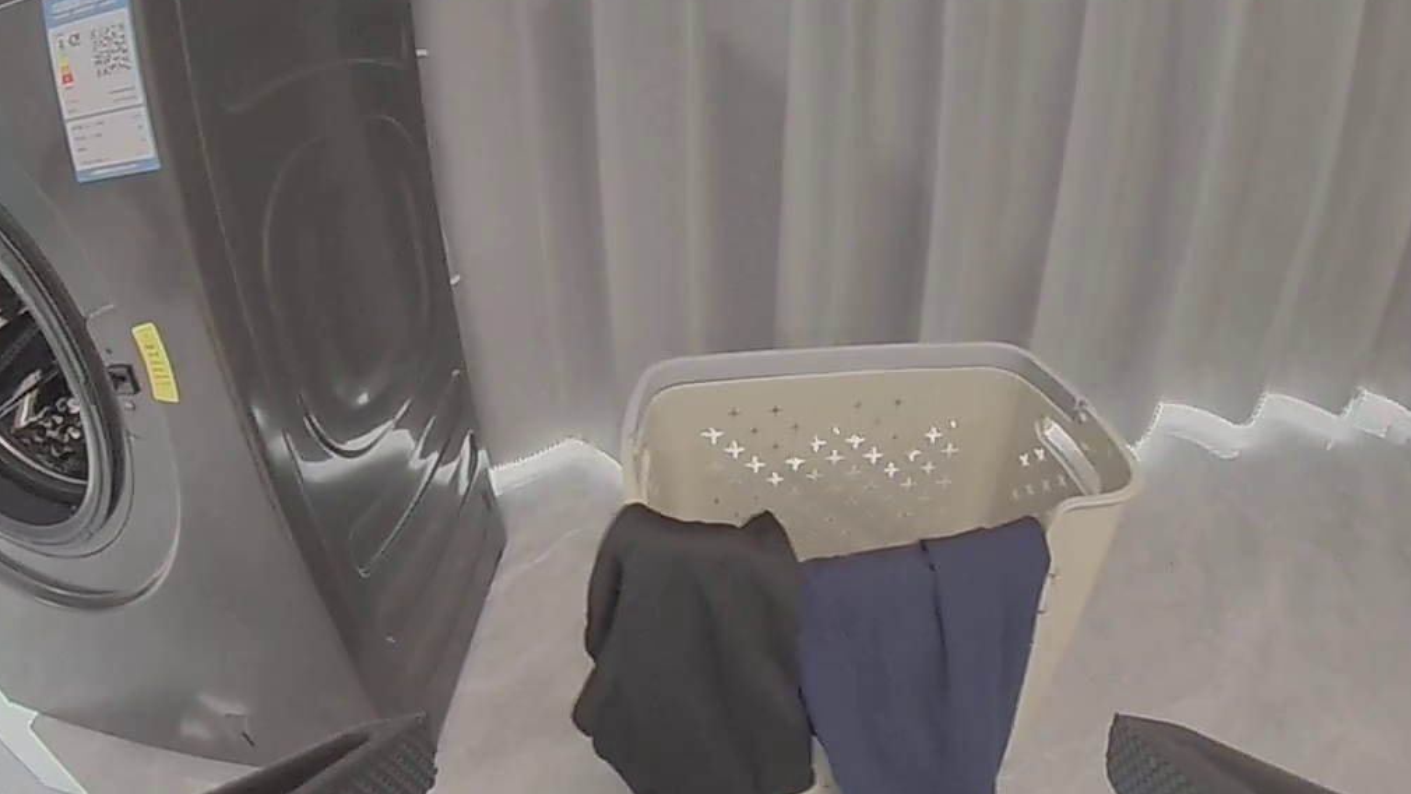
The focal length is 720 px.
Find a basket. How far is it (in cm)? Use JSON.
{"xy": [866, 446], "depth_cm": 71.5}
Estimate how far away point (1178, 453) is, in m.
1.113
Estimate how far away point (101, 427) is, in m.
0.402
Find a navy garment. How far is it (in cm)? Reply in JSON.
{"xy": [912, 640], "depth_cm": 45.6}
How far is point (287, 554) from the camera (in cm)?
44.9
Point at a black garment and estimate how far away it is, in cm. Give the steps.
Position in the image: (689, 708)
Edge pixels: (594, 669), (797, 669)
Size in pixels = 797 - 594 = 203 px
Physical size ≈ 13.3 cm
Distance = focal length * physical size / size in pixels = 720 * 13.3 / 203 = 47.2 cm
